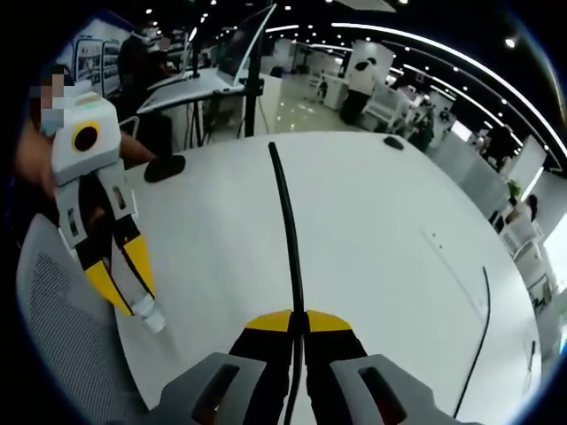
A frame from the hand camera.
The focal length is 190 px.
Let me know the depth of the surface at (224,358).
~5 centimeters.
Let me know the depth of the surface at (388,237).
~32 centimeters.
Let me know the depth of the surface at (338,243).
~29 centimeters.
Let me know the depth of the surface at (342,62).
~363 centimeters.
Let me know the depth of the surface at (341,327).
~8 centimeters.
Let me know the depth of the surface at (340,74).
~384 centimeters.
